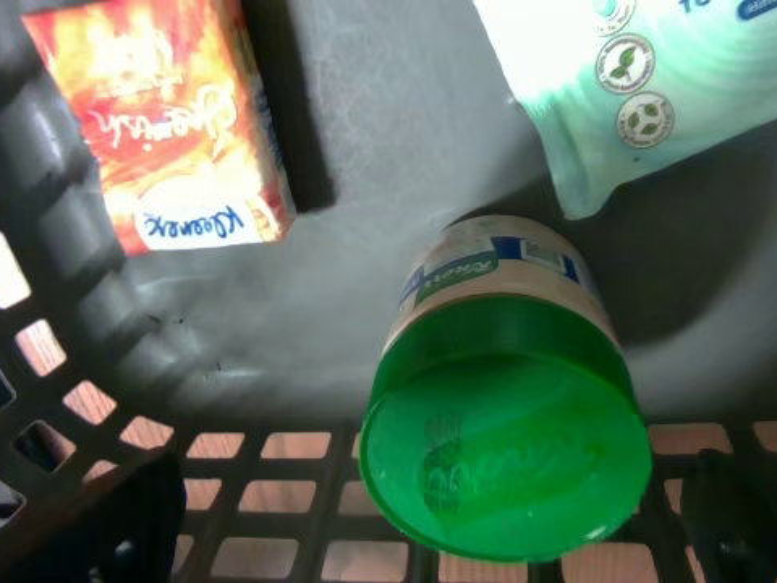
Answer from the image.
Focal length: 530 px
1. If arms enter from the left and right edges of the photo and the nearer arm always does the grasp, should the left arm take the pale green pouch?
No.
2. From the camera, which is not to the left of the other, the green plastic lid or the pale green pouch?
The pale green pouch.
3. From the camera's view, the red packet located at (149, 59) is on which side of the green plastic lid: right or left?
Left.
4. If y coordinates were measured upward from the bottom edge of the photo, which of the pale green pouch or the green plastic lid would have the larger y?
The pale green pouch.
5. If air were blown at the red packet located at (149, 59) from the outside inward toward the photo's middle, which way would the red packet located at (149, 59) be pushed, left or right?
Right.
